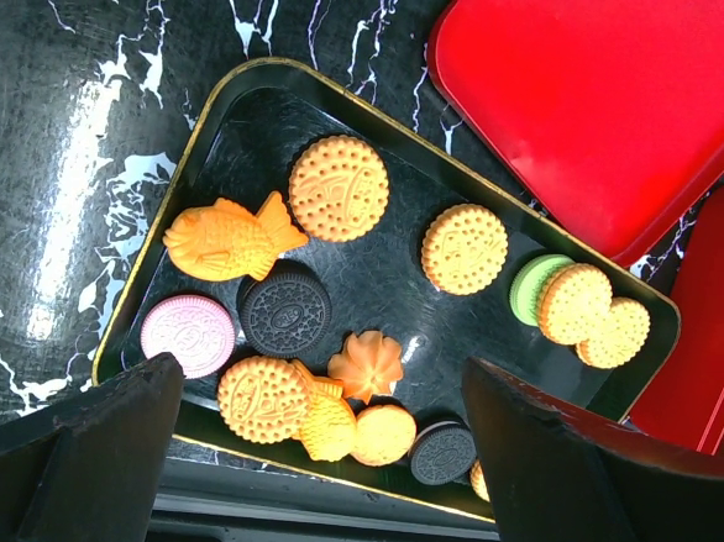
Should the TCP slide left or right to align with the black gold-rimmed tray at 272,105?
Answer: Easy: left.
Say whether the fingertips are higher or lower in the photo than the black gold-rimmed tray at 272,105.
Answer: In the photo, the fingertips appear lower than the black gold-rimmed tray at 272,105.
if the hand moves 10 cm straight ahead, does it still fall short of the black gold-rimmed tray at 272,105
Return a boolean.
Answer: true
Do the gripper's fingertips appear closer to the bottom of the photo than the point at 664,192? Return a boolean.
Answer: True.
